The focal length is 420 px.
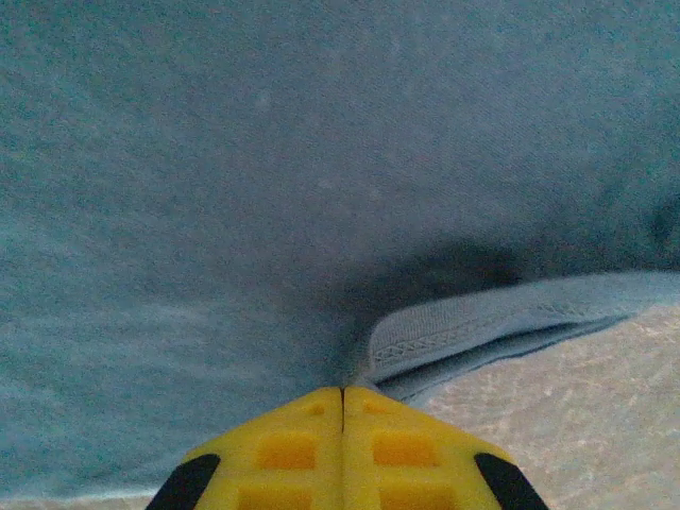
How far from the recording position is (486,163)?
105 mm

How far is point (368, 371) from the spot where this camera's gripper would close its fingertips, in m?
0.015

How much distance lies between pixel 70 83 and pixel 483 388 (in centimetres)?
15.2

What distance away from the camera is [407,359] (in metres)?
0.106

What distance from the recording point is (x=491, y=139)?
0.336 ft

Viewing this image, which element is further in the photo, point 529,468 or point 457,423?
point 529,468

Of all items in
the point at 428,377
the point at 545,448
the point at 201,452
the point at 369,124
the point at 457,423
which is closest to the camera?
the point at 201,452

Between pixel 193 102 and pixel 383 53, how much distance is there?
4.0 centimetres

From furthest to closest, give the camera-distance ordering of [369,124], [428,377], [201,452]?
1. [428,377]
2. [369,124]
3. [201,452]

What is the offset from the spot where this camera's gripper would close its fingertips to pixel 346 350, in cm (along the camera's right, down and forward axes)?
(0.0, -0.6, 2.9)

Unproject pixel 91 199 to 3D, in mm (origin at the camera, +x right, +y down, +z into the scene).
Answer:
(-51, -10, 83)

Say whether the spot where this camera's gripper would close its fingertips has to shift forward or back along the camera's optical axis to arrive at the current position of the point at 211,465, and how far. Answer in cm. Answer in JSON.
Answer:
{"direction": "back", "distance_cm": 3.3}

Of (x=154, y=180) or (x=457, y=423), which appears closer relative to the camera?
(x=154, y=180)

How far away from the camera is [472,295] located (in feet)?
0.379

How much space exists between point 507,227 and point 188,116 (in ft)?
0.285

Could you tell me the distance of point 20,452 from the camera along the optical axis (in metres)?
0.106

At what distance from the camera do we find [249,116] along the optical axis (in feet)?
0.277

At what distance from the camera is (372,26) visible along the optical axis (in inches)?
3.29

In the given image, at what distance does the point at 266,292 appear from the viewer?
0.106 metres

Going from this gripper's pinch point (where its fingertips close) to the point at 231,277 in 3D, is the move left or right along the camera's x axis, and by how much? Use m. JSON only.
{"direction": "left", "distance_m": 0.028}

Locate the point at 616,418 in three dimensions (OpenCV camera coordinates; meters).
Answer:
(0.132, 0.081, 0.199)

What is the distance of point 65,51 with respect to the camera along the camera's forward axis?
7.0cm

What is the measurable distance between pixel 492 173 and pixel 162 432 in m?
0.115

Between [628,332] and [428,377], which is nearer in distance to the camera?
[428,377]

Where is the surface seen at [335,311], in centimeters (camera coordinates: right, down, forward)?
(-0.3, 1.7, 11.5)

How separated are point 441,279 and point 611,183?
5.8 centimetres

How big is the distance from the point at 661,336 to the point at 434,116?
15.5 cm
